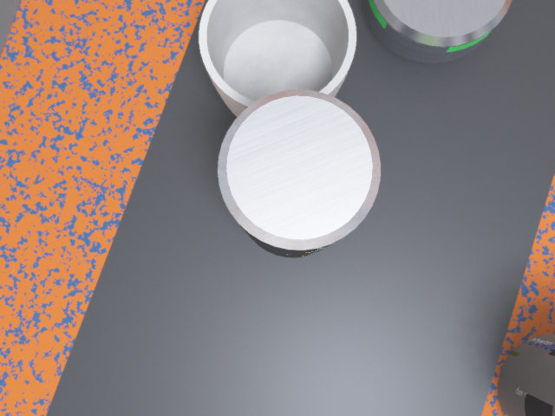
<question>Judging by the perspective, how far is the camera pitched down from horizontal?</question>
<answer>84 degrees</answer>
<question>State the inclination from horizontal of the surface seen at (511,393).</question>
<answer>90 degrees</answer>
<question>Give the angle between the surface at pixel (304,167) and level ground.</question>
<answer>0 degrees</answer>
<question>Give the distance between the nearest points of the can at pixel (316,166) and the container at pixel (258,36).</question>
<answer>8 millimetres</answer>
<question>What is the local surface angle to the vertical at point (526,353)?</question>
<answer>0 degrees</answer>
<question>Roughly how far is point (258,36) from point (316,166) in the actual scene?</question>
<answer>161 millimetres</answer>
